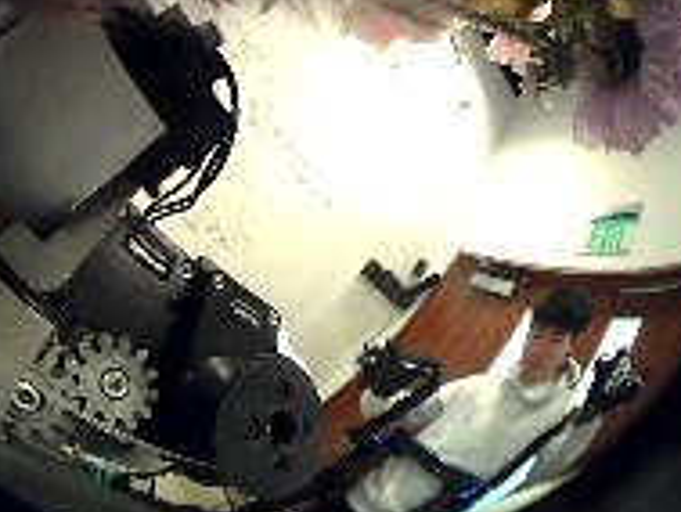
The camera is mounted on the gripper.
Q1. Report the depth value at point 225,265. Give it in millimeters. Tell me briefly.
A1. Looking through the camera, point 225,265 is about 1282 millimeters away.

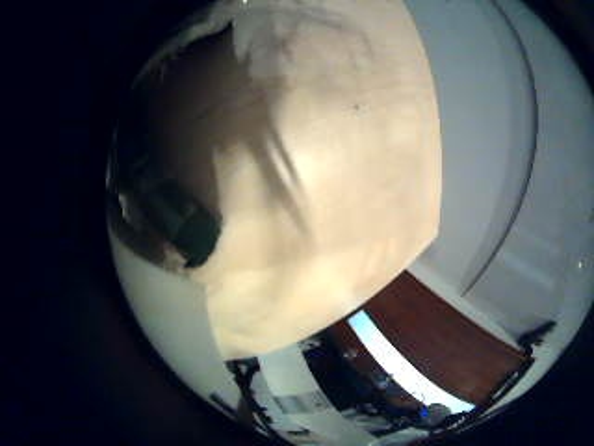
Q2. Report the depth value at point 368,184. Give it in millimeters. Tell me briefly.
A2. Looking through the camera, point 368,184 is about 94 millimeters away.

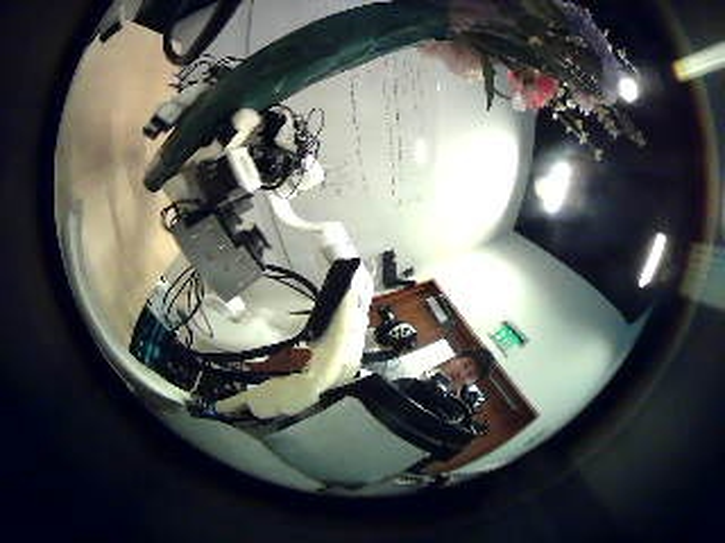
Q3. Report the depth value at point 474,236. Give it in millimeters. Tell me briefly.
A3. Looking through the camera, point 474,236 is about 1601 millimeters away.

